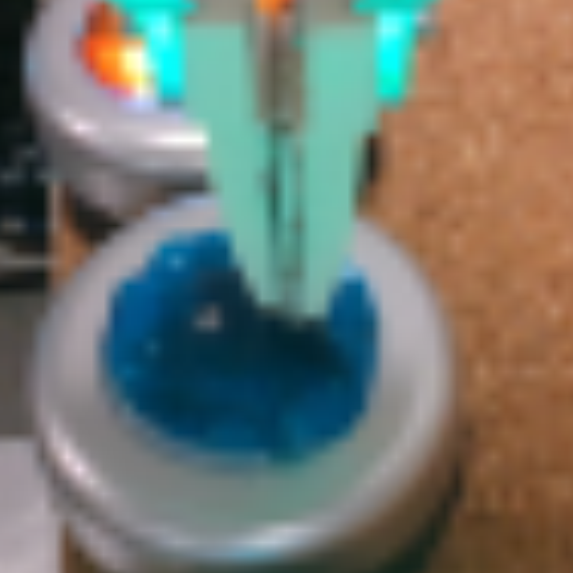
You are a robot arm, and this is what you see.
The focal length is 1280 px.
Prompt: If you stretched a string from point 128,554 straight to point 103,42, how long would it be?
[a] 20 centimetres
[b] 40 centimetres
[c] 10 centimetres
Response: c

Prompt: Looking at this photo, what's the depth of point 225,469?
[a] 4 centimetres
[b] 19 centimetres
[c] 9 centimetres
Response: b

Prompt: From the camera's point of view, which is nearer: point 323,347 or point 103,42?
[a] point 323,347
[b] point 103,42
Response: a

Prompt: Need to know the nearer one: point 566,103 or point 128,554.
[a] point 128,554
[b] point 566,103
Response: a

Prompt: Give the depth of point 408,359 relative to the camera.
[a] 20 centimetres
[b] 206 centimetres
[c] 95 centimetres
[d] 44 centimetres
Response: a

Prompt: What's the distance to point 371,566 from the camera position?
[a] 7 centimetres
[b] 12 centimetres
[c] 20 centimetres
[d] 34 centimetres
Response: c

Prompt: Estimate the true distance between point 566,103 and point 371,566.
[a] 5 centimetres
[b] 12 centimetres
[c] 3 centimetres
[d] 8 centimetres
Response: b

